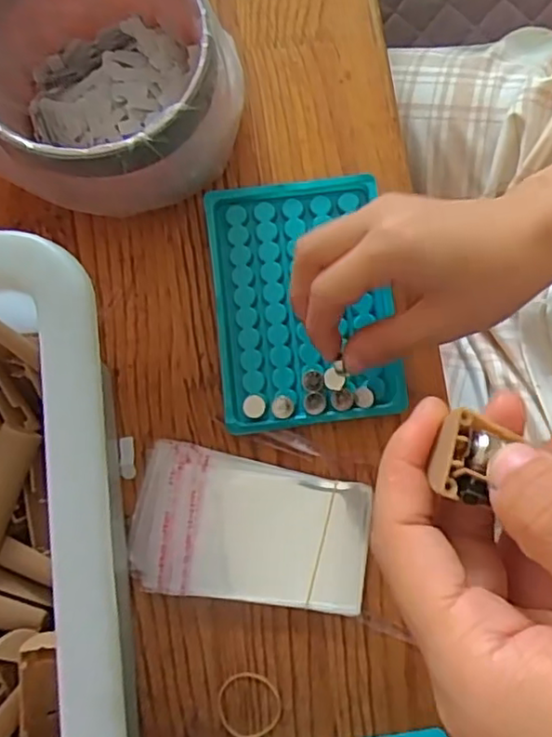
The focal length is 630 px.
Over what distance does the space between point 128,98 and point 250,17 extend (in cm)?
9.3

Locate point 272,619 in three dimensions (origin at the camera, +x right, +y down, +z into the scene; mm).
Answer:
(0, 125, 333)

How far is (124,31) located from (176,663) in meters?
0.332

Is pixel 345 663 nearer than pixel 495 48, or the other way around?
pixel 345 663

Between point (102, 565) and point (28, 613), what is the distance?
2.27 inches

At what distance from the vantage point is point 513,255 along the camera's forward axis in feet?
0.806

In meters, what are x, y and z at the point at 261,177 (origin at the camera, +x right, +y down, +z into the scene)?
(-0.008, -0.109, 0.352)

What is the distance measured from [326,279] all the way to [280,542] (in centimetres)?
14.6

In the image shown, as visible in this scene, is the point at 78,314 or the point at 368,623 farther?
the point at 368,623

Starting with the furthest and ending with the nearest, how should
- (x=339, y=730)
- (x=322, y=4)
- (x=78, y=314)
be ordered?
(x=322, y=4)
(x=339, y=730)
(x=78, y=314)

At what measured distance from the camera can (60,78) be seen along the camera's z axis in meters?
0.353

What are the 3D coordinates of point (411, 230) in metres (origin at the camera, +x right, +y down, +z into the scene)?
(0.055, -0.056, 0.246)

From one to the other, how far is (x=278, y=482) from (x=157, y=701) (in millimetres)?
120

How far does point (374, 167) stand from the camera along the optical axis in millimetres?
346

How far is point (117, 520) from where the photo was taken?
0.344 m

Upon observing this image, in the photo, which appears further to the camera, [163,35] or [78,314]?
[163,35]

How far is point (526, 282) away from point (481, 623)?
160 millimetres

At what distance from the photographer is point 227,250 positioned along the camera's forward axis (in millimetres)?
343

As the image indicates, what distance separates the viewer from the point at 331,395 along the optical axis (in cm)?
32.9

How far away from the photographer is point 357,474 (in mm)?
336

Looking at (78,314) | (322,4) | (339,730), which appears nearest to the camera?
(78,314)

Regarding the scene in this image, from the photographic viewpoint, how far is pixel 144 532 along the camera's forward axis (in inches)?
13.37

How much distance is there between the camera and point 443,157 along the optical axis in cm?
37.8
